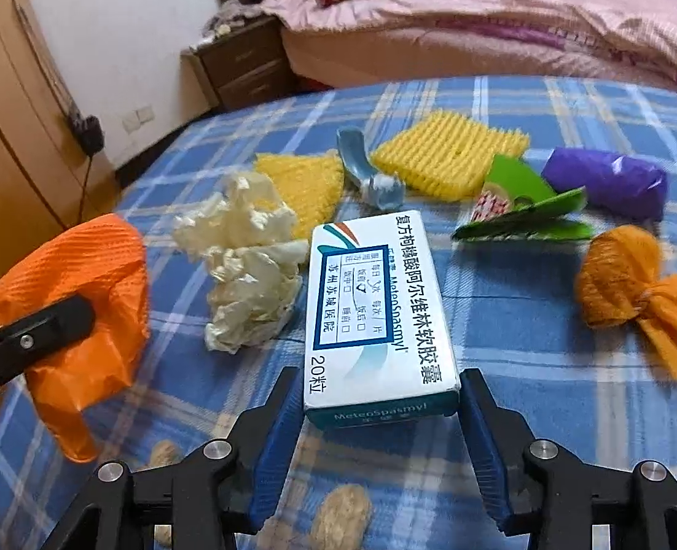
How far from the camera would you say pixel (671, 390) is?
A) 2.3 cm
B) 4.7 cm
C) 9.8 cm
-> C
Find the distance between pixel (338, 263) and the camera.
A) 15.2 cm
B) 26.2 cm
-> A
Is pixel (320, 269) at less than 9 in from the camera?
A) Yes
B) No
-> A
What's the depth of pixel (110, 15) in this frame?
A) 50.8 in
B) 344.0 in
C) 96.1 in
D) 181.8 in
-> A
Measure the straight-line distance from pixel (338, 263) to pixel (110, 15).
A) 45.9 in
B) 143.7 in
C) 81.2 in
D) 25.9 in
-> C
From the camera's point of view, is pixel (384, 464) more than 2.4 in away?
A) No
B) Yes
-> B
